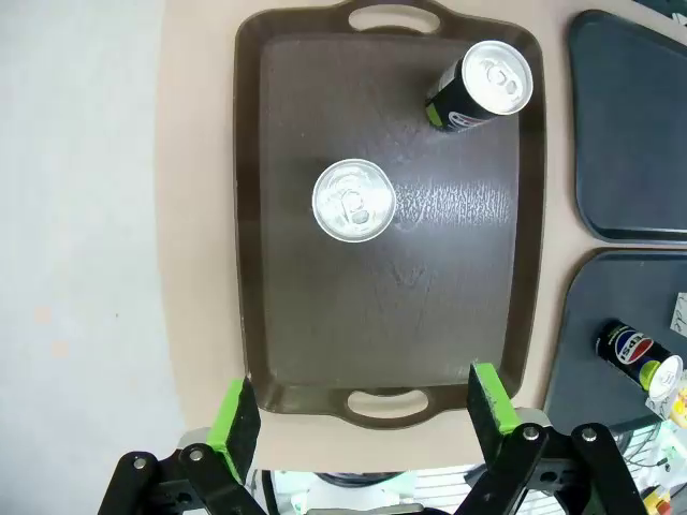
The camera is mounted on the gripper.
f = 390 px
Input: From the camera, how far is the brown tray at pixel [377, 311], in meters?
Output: ~0.375 m
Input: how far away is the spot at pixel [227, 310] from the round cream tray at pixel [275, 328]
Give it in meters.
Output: not in frame
